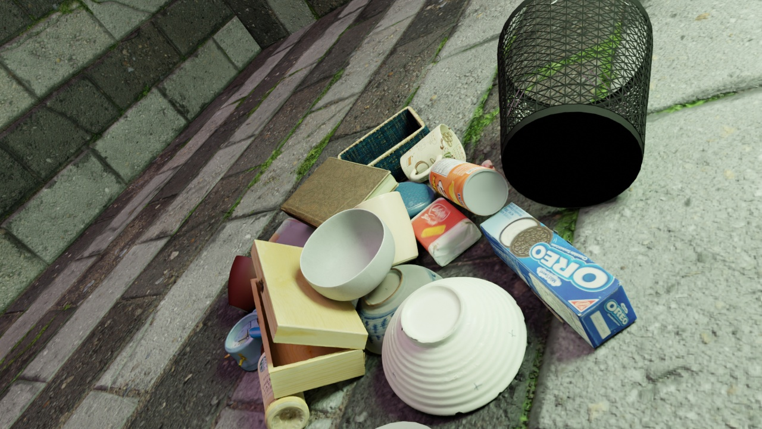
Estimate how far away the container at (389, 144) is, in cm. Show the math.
Edge pixels: (338, 158), (411, 107)
Physical size across the line of sight ≈ 17.8 cm
Apparent size = √((411 − 338)² + (158 − 107)²) = 89 px
Focal length ≈ 550 px
Depth = focal length × physical size / apparent size = 550 × 17.8 / 89 = 110.0 cm
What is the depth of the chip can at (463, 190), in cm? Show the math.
Edge pixels: (429, 177), (507, 198)
Physical size across the line of sight ≈ 12.0 cm
Apparent size = √((507 − 429)² + (198 − 177)²) = 81 px
Depth = focal length × physical size / apparent size = 550 × 12.0 / 81 = 81.5 cm
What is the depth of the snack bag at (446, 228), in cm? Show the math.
Edge pixels: (426, 207), (463, 252)
Physical size across the line of sight ≈ 8.8 cm
Apparent size = √((463 − 426)² + (252 − 207)²) = 58 px
Depth = focal length × physical size / apparent size = 550 × 8.8 / 58 = 83.4 cm
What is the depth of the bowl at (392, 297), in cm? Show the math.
Edge pixels: (430, 269), (366, 349)
Physical size across the line of sight ≈ 14.1 cm
Apparent size = √((430 − 366)² + (349 − 269)²) = 102 px
Depth = focal length × physical size / apparent size = 550 × 14.1 / 102 = 76.0 cm
